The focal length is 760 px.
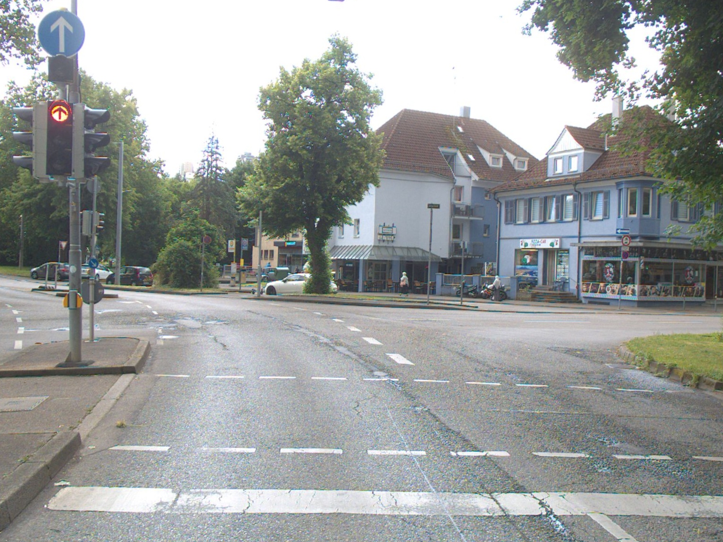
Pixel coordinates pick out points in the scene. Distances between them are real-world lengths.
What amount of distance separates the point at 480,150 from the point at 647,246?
22349 millimetres

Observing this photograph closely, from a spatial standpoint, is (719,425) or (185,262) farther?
(185,262)

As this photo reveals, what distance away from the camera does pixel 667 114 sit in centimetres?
1783

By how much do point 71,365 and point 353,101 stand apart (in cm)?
2576

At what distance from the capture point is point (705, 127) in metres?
14.2

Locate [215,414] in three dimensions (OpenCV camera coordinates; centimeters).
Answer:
(-147, 137, 768)

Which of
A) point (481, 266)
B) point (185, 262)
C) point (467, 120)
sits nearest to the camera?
point (185, 262)

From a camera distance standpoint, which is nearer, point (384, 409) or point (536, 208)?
point (384, 409)

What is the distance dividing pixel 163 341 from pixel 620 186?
1410 inches

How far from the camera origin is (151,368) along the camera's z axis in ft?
36.3

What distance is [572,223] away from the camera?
4824 centimetres

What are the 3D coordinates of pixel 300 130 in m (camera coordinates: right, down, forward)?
(-2.69, -5.86, 33.32)

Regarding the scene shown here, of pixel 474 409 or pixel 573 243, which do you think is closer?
pixel 474 409

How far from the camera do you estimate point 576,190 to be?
47770 millimetres

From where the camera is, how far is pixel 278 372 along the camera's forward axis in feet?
35.1

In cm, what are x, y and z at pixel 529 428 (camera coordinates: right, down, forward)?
(165, 147, 746)

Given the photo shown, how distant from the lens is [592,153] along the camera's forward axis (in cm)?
4814

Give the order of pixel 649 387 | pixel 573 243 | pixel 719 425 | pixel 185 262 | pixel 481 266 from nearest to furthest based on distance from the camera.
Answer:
pixel 719 425 < pixel 649 387 < pixel 185 262 < pixel 573 243 < pixel 481 266

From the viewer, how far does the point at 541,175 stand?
52236 millimetres

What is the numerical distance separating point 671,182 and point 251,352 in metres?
11.0

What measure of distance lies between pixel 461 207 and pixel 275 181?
28039 mm

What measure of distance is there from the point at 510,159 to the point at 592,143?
50.4 feet

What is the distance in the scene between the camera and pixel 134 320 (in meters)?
20.2
